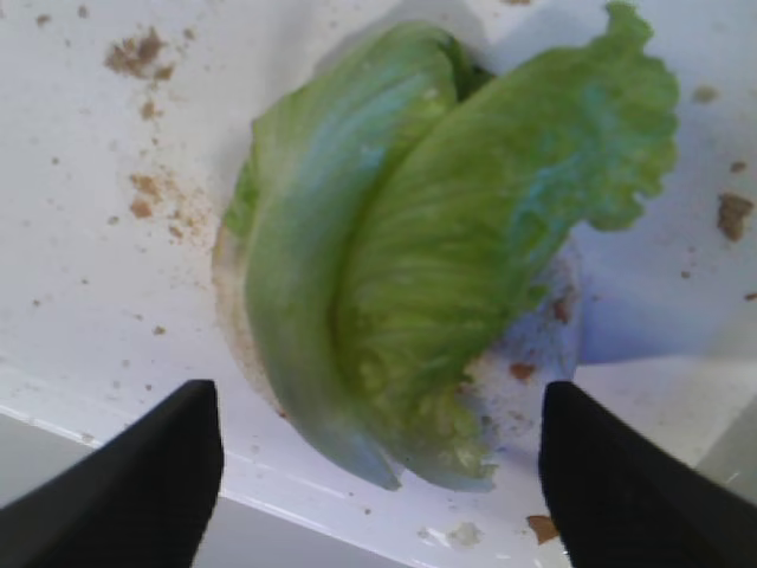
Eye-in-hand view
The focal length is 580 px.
The planar move that aligns the end effector with the lettuce leaf at column 558, row 147 is 0.029 meters to the right and 0.058 meters up.
The scene depth at the lettuce leaf at column 558, row 147 is 0.095 meters.
